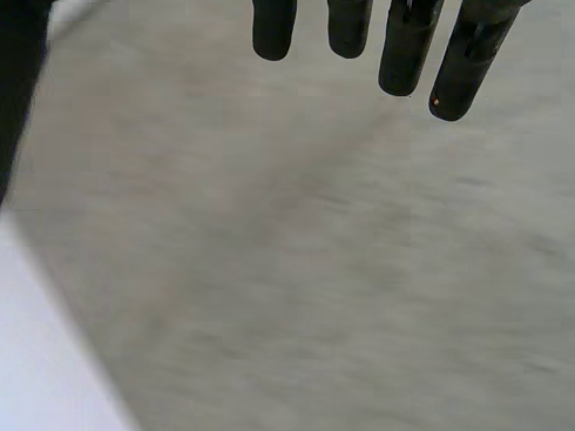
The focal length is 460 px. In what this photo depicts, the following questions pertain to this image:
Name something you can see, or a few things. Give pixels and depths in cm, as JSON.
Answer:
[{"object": "grey wall", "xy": [354, 297], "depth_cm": 62.5}]

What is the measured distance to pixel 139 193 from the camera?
0.735m

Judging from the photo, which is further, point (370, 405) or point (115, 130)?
point (115, 130)

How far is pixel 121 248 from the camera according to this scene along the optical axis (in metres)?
0.708

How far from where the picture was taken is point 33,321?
0.592 metres

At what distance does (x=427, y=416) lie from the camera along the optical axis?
563 millimetres

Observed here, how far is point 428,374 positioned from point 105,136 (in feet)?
2.055

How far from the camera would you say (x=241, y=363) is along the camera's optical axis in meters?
0.620

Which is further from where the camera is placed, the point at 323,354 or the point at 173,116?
the point at 173,116

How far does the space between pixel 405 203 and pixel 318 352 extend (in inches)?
9.32

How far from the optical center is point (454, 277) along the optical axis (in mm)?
612

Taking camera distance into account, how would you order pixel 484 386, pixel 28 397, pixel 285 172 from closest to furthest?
pixel 28 397 < pixel 484 386 < pixel 285 172

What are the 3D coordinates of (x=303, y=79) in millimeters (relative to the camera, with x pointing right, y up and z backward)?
(25, 219, -752)

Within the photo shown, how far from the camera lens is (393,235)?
0.644 metres

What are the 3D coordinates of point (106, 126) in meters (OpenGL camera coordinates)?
(-0.317, 0.156, -0.791)

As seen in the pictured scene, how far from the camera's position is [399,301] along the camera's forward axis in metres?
0.614

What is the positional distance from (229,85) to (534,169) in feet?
1.559

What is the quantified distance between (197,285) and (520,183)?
466mm
